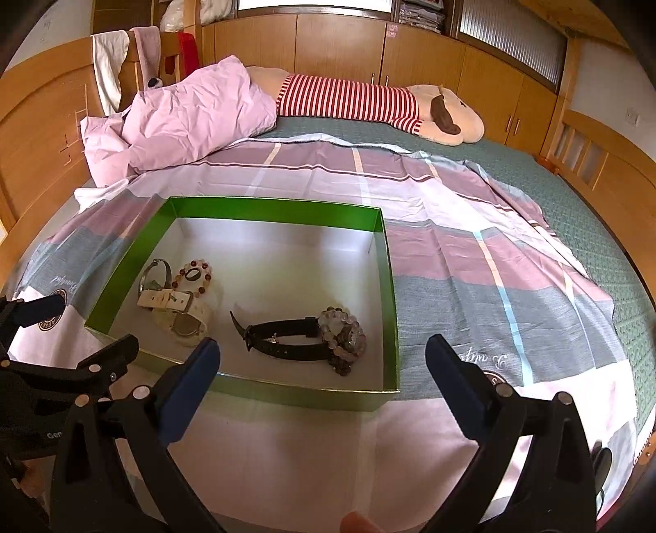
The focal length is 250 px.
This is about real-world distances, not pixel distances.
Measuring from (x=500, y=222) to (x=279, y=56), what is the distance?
3.465ft

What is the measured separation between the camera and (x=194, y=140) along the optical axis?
18.87 inches

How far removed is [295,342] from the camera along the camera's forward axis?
0.234m

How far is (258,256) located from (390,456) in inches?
10.59

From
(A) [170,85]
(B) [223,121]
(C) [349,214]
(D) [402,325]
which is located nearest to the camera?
(D) [402,325]

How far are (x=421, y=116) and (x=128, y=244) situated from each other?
92.3cm

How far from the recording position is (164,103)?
441 mm

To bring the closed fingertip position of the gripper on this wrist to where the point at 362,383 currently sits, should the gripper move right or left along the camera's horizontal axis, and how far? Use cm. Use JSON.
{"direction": "right", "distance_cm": 3.4}

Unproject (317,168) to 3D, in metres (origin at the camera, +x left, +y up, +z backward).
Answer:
(0.013, 0.202, -0.489)

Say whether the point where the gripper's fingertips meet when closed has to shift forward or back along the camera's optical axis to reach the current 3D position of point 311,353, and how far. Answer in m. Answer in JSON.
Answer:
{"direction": "forward", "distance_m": 0.081}

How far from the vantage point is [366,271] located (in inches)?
11.99

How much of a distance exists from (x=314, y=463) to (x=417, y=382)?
0.122 metres

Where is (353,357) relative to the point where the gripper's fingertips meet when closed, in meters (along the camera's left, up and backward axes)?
(-0.026, -0.046, -0.093)

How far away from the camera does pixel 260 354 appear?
22.6cm

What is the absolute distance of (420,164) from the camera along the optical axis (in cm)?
54.0

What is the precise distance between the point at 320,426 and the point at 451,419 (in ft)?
0.410

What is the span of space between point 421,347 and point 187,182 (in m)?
0.501

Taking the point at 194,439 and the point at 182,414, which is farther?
the point at 194,439

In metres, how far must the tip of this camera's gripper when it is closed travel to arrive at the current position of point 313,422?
0.112

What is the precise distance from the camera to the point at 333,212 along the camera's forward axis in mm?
284

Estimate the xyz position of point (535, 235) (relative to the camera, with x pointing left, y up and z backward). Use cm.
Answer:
(-45.8, 7.1, -40.4)

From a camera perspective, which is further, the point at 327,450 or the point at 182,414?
the point at 327,450

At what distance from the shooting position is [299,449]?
0.169 meters

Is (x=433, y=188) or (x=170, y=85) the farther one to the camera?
(x=170, y=85)

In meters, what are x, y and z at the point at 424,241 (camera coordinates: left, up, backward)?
(-0.149, 0.038, -0.353)

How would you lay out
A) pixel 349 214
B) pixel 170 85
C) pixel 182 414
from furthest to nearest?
1. pixel 170 85
2. pixel 349 214
3. pixel 182 414

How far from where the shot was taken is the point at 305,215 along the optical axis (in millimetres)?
290
